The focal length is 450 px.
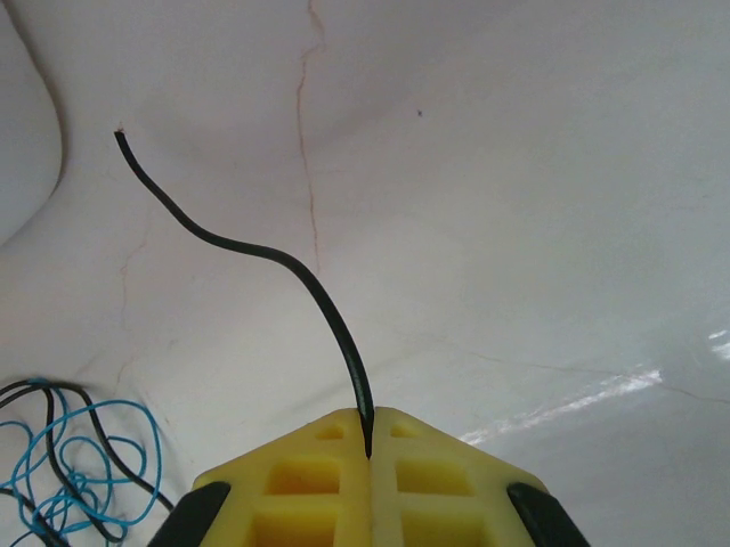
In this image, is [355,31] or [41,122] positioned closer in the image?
[355,31]

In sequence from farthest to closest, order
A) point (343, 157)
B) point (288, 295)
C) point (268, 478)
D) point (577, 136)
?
point (288, 295)
point (343, 157)
point (577, 136)
point (268, 478)

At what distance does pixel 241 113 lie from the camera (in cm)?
15.9

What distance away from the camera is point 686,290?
0.389ft

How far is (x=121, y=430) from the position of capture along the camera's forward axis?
0.236 metres

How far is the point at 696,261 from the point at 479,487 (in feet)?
0.310

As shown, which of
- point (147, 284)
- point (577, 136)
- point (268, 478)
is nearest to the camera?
point (268, 478)

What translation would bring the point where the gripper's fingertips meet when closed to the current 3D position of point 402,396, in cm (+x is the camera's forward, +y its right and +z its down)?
(6.8, 1.3, 1.1)

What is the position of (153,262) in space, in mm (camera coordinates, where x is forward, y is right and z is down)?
(195, -91, -5)

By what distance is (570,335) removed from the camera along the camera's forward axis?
133 millimetres

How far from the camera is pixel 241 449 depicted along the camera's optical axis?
20.2cm

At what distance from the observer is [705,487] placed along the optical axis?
0.129 m

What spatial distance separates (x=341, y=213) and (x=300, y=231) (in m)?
0.018

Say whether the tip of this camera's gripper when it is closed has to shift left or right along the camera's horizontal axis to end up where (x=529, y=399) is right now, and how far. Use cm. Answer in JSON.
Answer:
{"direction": "right", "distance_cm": 5.2}

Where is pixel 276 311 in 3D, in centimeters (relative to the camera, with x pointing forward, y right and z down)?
(17.5, -3.4, 1.5)

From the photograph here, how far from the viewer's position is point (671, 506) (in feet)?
0.439

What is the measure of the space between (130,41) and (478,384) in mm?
181

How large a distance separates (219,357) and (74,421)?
4.98 inches

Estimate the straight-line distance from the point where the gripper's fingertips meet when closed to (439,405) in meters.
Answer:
0.069

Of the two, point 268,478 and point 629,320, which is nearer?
point 268,478

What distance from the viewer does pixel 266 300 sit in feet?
0.575

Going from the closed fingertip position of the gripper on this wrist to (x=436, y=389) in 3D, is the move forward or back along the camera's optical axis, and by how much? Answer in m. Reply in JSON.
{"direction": "forward", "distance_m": 0.061}

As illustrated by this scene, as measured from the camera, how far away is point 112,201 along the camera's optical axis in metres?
0.195

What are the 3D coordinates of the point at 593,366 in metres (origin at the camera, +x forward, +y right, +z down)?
(0.133, 0.069, 0.028)

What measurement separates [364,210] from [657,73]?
8.7cm

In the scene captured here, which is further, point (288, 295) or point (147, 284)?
point (147, 284)

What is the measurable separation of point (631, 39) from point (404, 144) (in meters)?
0.063
